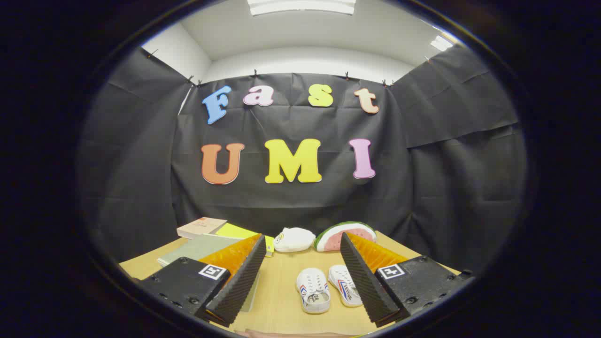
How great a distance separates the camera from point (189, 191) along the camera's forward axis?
73.7 centimetres

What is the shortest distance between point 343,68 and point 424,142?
969mm

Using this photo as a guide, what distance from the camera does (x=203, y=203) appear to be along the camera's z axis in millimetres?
763

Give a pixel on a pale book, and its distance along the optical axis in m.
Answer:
[201, 227], 0.499 m

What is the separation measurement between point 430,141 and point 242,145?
4.000 feet

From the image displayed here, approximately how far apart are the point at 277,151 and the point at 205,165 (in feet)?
1.542

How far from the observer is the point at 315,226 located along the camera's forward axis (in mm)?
881

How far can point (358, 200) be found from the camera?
926 mm

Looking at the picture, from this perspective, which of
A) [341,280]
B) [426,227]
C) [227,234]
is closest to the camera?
[341,280]

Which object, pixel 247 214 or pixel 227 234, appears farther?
pixel 247 214

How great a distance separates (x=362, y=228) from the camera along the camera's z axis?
0.581m

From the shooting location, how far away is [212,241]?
37.9cm

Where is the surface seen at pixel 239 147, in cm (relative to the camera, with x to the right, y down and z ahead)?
(-39.8, -18.2, 85.0)

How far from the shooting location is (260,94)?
2.854 ft

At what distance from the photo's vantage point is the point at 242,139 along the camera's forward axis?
0.856 meters

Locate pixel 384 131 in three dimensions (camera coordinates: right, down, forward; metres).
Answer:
(0.573, -0.348, 0.946)

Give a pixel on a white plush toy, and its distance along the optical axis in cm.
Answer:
(294, 239), 58.2 cm

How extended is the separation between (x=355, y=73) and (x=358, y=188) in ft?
3.648

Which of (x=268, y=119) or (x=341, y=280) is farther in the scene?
(x=268, y=119)

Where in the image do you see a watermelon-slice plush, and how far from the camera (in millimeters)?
(337, 233), 586 millimeters
